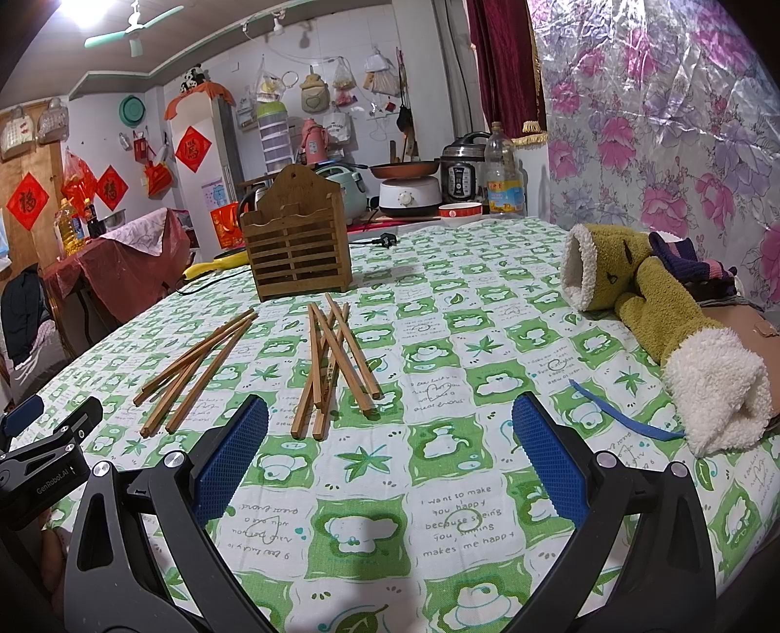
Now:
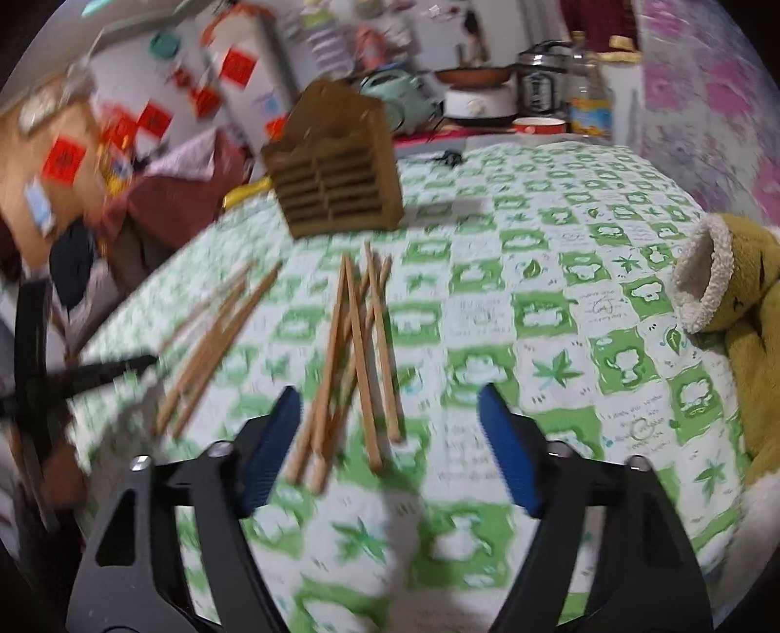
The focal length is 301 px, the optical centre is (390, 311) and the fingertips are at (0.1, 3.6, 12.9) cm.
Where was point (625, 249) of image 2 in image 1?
[529, 280]
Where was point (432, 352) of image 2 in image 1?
[391, 348]
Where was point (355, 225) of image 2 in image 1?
[314, 287]
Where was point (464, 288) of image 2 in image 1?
[408, 315]
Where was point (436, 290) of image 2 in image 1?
[387, 318]
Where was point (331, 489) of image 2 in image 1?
[330, 433]
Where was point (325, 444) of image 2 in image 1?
[322, 403]
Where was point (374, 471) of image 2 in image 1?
[365, 414]
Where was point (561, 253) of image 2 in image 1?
[478, 288]
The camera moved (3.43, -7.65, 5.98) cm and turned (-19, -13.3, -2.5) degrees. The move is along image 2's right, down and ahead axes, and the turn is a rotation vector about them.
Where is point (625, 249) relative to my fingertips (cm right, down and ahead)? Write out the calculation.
Match in image 1: (529, 280)
Lens distortion: too large to triangulate
Estimated depth ≈ 21.1 cm
Right of the camera ≈ 21.8 cm
Down from the camera ≈ -5.8 cm
Offset = (right, down, depth) - fingertips = (21.8, -5.8, 21.1) - (0.1, 3.6, 12.9) = (21.7, -9.4, 8.2) cm
If I closed now, would that point be between the fingertips? no
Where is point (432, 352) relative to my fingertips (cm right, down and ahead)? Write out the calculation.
Match in image 1: (391, 348)
Lens distortion: small
Corrected for the turn = (391, 348) rotated by (19, 13.3, 2.5) degrees = (464, 248)
Parallax in y = 248 - 352 = -104 px
Pixels from centre = 248 - 311 = -63 px
Depth = (focal length * move down - pixels from centre * move ahead) / parallax = (301 * (-7.65) - (-63) * 5.98) / (-104) = (-2302.65 - (-376.74)) / (-104) = -1925.91 / (-104) = 18.5 cm
Right of the camera = (x - centre x) * depth / focal length = (432 - 390) * 18.5 / 301 = 2.6 cm
Down from the camera = (y - centre y) * depth / focal length = (352 - 311) * 18.5 / 301 = 2.5 cm
Offset = (right, down, depth) - fingertips = (2.6, 2.5, 18.5) - (0.1, 3.6, 12.9) = (2.5, -1.1, 5.6) cm
If I closed now, would that point be between the fingertips? no
